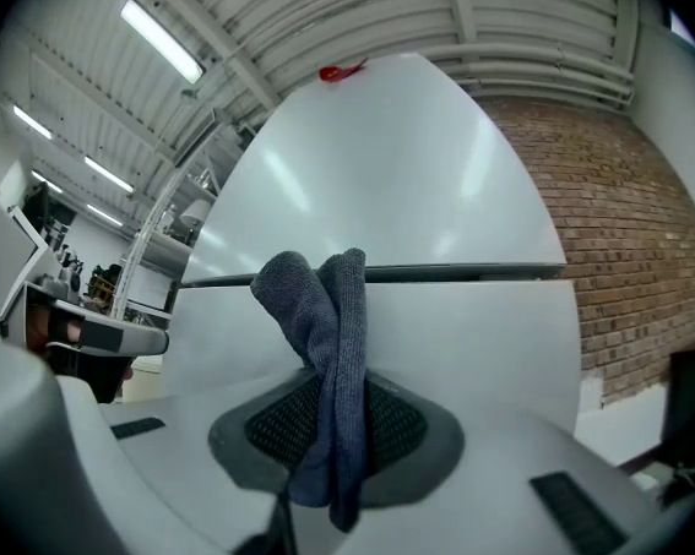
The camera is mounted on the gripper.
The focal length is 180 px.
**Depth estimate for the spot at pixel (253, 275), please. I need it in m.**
approximately 0.187m

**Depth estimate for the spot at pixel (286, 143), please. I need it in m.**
approximately 0.309m

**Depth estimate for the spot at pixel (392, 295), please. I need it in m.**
approximately 0.131m

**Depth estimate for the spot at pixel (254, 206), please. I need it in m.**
approximately 0.251m

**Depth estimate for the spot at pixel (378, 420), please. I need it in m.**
approximately 0.078m

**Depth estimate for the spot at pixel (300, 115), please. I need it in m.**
approximately 0.359m

